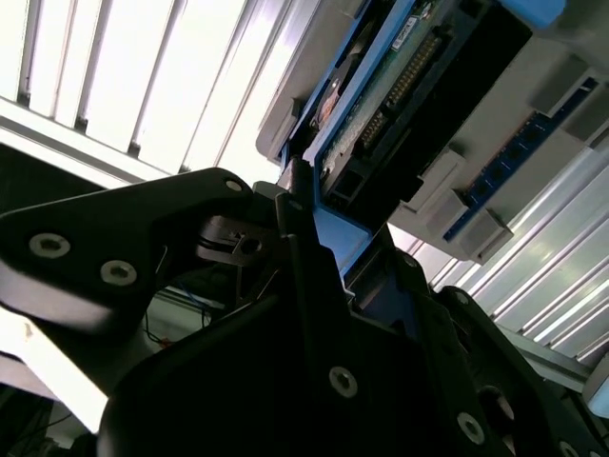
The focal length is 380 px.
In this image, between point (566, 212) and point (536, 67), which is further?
point (566, 212)

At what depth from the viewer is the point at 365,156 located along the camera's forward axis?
119mm

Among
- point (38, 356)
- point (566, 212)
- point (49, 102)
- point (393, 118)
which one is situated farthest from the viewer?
point (566, 212)

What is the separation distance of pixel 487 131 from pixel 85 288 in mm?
269

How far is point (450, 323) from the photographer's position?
0.093 meters

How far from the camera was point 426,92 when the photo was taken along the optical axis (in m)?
0.107

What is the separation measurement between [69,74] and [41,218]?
0.773ft

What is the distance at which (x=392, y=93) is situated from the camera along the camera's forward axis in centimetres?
11.0

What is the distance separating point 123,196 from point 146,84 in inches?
7.99

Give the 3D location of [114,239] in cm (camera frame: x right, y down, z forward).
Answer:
(-3.7, 0.3, 7.4)

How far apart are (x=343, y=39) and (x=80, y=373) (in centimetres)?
22.1

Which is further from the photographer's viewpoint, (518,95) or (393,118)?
(518,95)

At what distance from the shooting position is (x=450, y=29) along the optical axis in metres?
0.099

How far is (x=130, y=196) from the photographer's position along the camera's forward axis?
0.289 ft

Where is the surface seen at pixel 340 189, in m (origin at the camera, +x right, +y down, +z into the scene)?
(0.012, -0.012, 0.125)

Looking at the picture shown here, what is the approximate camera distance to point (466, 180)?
281mm

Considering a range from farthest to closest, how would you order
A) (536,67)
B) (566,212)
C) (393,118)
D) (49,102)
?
1. (566,212)
2. (49,102)
3. (536,67)
4. (393,118)

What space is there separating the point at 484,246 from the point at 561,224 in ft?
0.263

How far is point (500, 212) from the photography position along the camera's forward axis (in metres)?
0.295

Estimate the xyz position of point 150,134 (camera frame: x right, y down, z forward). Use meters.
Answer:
(-0.112, -0.067, 0.275)

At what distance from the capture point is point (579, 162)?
280 millimetres

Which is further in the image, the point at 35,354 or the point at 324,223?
the point at 324,223

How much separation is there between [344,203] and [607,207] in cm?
28.9
